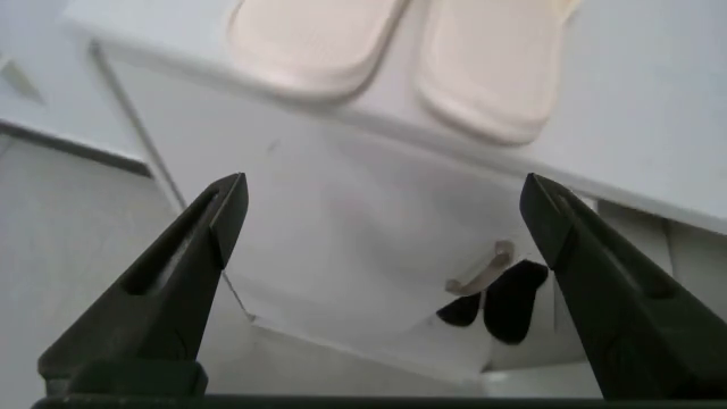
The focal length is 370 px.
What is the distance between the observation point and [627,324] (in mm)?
80

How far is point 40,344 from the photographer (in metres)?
0.68

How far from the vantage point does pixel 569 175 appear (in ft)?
0.67

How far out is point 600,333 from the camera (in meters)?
0.09

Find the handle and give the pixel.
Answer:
[486, 273]

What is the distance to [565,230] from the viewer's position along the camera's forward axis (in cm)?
10.4

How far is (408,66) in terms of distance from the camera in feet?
0.71

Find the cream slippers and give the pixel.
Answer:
(482, 59)

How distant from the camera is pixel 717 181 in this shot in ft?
0.70
